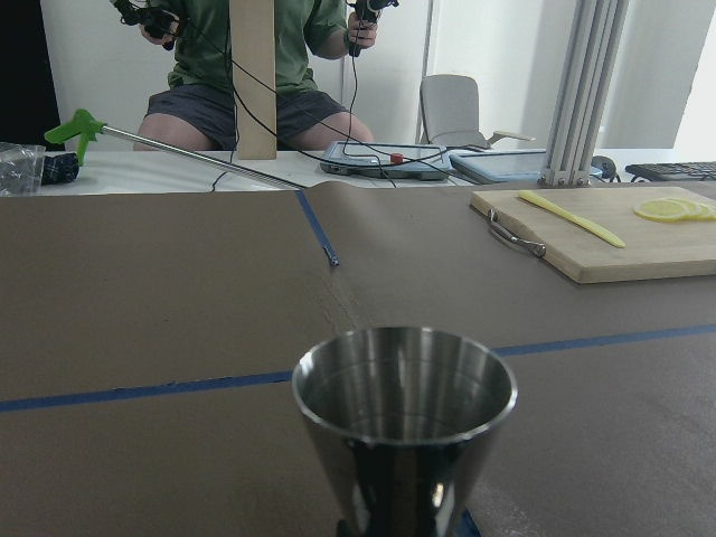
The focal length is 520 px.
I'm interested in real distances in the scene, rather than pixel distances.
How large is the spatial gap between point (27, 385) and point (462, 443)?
0.28m

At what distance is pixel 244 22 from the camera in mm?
1124

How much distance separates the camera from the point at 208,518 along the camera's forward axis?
0.776 feet

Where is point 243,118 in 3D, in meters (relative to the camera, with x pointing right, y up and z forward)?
(-0.267, 0.355, 1.204)

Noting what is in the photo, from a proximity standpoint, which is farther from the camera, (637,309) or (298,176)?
(298,176)

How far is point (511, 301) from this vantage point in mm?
439

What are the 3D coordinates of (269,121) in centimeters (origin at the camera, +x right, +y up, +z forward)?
(-21.0, 35.2, 121.8)

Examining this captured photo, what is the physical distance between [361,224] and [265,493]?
0.38 metres

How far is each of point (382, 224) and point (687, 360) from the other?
326 mm

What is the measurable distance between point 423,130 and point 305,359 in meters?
2.18

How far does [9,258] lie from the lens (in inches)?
18.36

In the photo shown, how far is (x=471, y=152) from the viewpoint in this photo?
4.337ft

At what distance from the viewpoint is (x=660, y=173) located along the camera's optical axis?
127.5 centimetres

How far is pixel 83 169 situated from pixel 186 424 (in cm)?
99.9

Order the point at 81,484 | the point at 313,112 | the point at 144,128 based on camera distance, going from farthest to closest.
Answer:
the point at 313,112
the point at 144,128
the point at 81,484

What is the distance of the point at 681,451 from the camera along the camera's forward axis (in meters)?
0.29

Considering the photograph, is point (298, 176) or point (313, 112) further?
point (313, 112)

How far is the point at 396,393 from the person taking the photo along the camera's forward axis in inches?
7.91

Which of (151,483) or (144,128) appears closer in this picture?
(151,483)

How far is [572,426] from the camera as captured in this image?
30.3cm

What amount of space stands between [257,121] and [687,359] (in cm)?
104.7

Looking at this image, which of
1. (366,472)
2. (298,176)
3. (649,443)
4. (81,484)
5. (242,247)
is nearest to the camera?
(366,472)

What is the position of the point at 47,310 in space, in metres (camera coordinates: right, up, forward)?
(-0.234, -0.029, 0.391)
